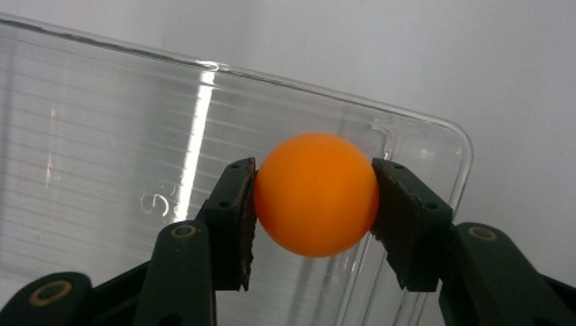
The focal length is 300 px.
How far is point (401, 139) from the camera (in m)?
0.167
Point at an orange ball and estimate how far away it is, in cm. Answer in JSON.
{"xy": [317, 184], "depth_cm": 7.7}
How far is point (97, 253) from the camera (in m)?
0.195
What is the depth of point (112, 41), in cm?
17.3
